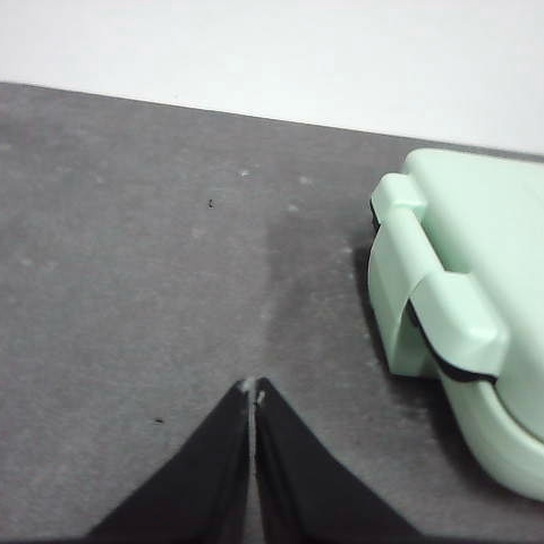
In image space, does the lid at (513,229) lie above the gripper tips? yes
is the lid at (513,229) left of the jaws no
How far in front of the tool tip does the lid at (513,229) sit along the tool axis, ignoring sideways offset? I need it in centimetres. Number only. 17.3
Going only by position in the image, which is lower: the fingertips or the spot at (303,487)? the spot at (303,487)
